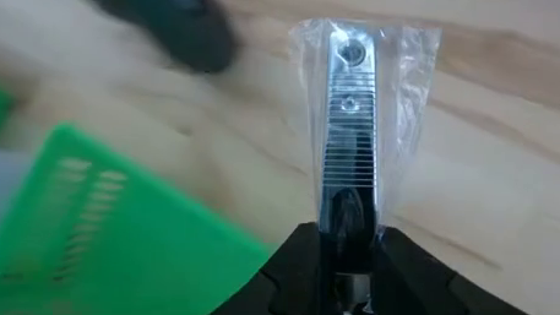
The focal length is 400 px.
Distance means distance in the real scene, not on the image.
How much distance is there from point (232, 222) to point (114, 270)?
8.4 centimetres

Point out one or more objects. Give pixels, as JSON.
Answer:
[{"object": "clear-wrapped silvery tube", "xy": [347, 163]}]

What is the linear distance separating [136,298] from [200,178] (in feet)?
0.265

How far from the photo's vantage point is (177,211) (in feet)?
0.793

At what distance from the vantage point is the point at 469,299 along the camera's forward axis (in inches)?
2.43

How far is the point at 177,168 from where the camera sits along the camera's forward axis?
251 millimetres

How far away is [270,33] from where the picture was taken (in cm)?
24.9

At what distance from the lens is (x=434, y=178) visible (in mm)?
192

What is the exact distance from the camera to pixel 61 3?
33.0cm

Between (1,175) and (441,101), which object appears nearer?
(441,101)

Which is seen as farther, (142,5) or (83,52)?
(83,52)

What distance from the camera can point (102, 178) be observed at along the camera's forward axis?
0.244m

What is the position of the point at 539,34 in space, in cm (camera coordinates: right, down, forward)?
(13.0, -6.1, 19.0)

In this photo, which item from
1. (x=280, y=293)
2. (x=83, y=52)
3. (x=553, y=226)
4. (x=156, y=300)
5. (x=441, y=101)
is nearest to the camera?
(x=280, y=293)

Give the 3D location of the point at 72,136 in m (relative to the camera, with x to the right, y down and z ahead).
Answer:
(-0.106, -0.011, 0.212)

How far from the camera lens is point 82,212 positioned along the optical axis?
243mm

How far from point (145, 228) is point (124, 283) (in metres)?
0.035

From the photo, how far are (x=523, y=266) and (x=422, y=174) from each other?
0.203 feet
